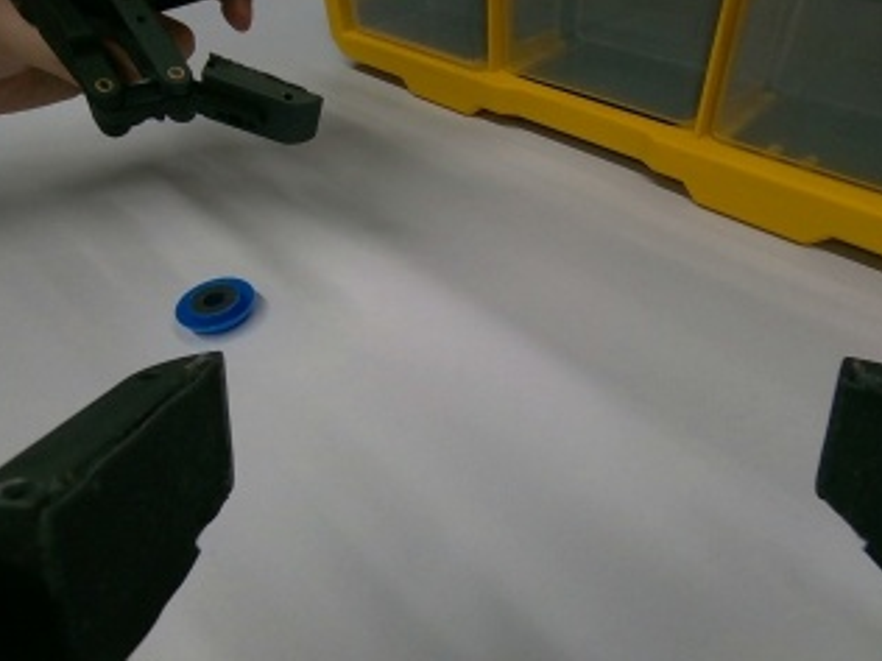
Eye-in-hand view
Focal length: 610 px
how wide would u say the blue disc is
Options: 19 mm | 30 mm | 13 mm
30 mm
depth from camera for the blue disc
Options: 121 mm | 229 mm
229 mm
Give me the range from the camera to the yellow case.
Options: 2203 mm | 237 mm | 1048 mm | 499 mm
237 mm
